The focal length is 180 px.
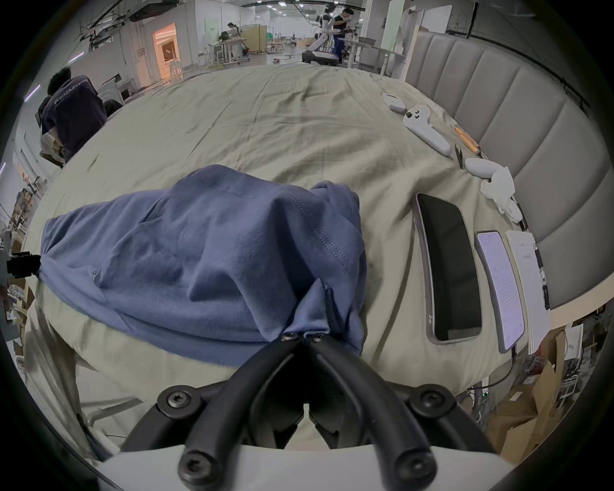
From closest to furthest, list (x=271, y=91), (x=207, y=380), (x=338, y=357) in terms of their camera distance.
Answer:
(x=338, y=357) → (x=207, y=380) → (x=271, y=91)

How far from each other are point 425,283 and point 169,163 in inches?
13.54

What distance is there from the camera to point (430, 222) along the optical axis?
0.166 metres

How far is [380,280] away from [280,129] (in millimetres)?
242

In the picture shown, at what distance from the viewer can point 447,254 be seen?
152 mm

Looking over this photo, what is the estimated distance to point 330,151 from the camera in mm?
215

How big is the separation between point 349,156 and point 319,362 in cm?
22.5

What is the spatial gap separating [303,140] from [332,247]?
182 mm

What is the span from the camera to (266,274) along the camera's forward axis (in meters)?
0.108

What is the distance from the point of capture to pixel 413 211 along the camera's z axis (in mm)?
178

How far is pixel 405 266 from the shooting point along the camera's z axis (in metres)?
0.151

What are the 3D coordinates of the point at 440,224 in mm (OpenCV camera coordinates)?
(147, -24, 167)

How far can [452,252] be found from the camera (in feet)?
0.503

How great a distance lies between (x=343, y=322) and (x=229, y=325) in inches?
3.13

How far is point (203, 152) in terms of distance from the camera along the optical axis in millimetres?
203

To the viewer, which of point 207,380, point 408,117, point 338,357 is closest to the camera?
point 338,357

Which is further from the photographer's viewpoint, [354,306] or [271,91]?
[271,91]

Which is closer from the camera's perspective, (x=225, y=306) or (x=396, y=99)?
(x=225, y=306)

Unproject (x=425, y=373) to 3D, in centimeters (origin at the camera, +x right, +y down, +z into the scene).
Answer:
(10.4, 11.2, 11.2)

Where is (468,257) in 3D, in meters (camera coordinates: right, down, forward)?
(0.182, 0.013, 0.153)

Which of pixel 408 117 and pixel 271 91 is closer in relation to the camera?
pixel 408 117

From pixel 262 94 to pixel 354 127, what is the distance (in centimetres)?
23.7

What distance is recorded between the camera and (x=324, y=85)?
0.370 metres
